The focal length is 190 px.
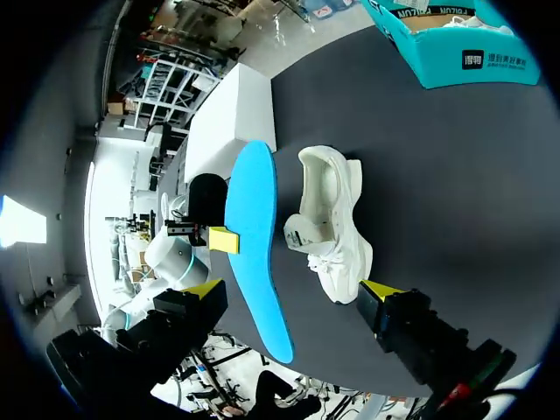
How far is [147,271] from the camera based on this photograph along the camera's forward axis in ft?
10.03

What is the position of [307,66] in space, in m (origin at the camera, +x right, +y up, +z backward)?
(0.045, 0.445, -0.417)

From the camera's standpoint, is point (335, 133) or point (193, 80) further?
point (193, 80)

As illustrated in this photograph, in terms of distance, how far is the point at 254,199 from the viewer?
17.5 centimetres

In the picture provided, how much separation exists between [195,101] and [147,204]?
2497mm

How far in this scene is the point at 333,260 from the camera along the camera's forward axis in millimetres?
281

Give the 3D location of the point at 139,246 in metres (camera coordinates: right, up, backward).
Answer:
(-3.398, -0.686, -2.998)

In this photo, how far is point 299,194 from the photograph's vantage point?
43.5cm

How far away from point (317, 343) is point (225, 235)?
396 mm

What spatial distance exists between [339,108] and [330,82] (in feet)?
0.30

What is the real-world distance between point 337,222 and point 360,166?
0.15m

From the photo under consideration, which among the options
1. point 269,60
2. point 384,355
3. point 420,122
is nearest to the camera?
point 420,122

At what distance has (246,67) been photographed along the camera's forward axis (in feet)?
1.41

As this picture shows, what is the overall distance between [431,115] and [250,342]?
887 millimetres

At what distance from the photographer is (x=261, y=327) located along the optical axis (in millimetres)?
188

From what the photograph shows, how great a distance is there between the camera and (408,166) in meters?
0.28

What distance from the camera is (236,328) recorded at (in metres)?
0.65

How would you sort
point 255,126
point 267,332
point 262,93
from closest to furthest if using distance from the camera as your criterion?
point 267,332
point 255,126
point 262,93

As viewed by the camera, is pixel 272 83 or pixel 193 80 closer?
pixel 272 83

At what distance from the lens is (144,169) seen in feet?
10.01

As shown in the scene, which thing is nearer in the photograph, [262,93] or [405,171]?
[405,171]

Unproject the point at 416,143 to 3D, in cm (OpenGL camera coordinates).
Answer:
(22.7, 13.2, -26.0)
